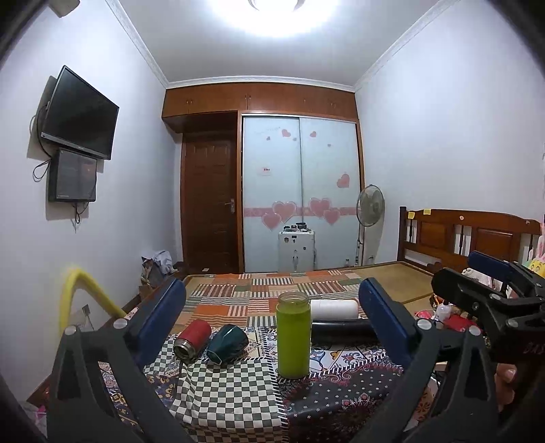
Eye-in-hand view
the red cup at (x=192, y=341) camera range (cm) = 39
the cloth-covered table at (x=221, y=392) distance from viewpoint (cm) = 28
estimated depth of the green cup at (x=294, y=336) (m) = 0.32
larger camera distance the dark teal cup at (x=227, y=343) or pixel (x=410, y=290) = pixel (x=410, y=290)
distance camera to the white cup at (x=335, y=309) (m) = 0.49
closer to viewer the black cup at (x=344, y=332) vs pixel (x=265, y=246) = black cup at (x=344, y=332)
